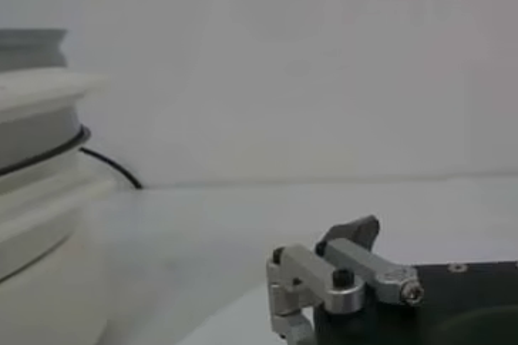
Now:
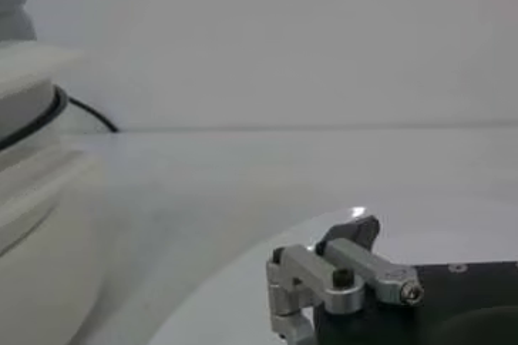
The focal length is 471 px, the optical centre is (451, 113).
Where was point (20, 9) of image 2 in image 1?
[56, 46]
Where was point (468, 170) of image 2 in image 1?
[486, 216]
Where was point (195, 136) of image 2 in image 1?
[214, 190]
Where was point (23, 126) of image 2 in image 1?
[43, 151]
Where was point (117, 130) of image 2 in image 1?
[141, 186]
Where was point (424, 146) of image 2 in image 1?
[441, 194]
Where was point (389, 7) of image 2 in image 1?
[405, 58]
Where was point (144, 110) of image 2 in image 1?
[166, 165]
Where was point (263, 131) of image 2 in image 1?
[281, 185]
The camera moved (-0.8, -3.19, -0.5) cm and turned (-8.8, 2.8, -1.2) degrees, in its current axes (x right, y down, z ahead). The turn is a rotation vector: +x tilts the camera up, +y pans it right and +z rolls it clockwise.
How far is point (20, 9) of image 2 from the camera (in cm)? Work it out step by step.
Match in image 1: (56, 46)
Lens distortion: too large to triangulate
Depth by eye ~ 28.7 cm
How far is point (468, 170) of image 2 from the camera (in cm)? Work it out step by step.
Match in image 1: (486, 216)
Lens distortion: small
Without the rotation = (486, 216) rotated by (8.8, -2.8, 1.2) degrees = (461, 142)
Parallax in y = 142 - 170 = -28 px
Pixels from centre = 142 - 113 = 29 px
Depth = (focal length * move down - pixels from centre * move ahead) / parallax = (471 * (-3.19) - 29 * (-0.5)) / (-28) = (-1502.49 - (-14.5)) / (-28) = -1487.99 / (-28) = 53.1 cm
